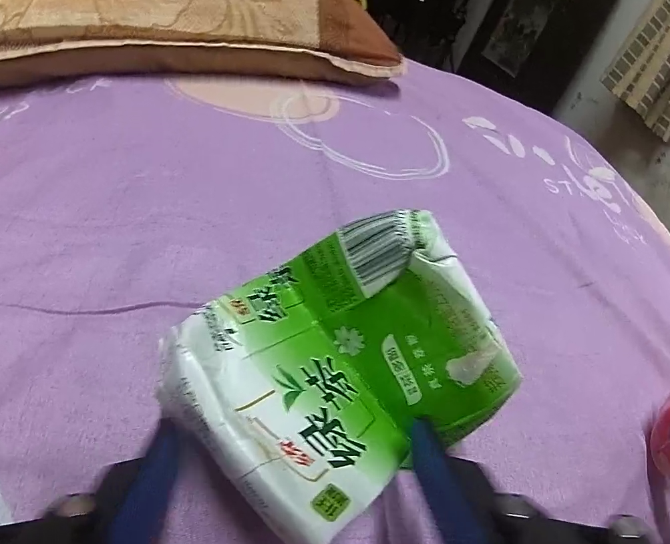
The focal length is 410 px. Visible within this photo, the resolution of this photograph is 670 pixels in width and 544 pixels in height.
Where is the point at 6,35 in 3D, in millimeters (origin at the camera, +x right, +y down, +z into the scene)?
(-254, -206, 211)

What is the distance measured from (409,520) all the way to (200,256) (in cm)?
13.4

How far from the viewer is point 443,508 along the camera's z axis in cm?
8.4

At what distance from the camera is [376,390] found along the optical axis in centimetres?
13.2

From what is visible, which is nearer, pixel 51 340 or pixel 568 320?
pixel 51 340

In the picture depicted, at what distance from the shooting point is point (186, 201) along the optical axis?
19.6 cm

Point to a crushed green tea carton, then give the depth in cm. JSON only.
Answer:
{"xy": [336, 386], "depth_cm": 12.5}

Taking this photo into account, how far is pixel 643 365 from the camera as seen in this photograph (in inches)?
8.93

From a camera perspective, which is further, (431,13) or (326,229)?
(431,13)

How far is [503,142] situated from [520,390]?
0.34 meters

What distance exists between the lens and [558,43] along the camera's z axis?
1.30 meters

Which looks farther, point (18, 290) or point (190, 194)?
point (190, 194)

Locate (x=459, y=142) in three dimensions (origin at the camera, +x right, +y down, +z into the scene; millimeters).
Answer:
(121, -127, 374)

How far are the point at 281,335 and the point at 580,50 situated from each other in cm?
184.1

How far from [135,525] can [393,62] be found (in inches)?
17.04

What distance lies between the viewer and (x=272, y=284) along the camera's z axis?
0.14 metres

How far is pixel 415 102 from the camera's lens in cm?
42.3

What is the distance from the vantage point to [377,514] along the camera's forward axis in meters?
0.12
